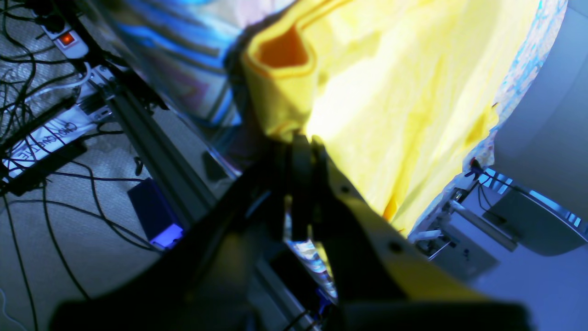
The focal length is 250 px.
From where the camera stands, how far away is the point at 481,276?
85.59 inches

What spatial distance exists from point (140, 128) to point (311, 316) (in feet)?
1.533

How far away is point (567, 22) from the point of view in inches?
22.79

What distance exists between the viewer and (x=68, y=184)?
75.6 centimetres

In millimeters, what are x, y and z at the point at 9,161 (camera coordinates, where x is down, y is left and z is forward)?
(-16, 697, 586)

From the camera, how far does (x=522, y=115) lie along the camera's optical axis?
31.69 inches

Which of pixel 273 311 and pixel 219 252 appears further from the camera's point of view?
pixel 273 311

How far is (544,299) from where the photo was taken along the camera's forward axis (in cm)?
192.6

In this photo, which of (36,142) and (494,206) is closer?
(36,142)

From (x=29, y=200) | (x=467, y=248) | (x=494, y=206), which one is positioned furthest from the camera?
(x=467, y=248)

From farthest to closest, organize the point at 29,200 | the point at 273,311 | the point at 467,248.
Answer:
the point at 467,248
the point at 29,200
the point at 273,311

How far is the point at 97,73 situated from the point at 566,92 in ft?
3.907

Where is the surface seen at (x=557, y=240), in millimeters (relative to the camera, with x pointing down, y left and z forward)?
(387, -1382, 1308)

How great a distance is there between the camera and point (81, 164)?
29.54 inches

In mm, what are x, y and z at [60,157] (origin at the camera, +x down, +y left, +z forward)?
(-27, 624, 645)

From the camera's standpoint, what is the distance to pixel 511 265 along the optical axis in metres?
2.071

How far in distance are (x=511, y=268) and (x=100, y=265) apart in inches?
111.44

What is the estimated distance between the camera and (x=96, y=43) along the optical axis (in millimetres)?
534

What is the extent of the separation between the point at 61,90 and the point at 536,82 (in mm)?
1282

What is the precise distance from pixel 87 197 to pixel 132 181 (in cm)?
13.5

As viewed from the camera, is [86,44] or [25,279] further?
[25,279]

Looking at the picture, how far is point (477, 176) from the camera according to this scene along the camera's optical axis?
40.74 inches

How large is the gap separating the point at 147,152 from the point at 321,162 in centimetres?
45.6
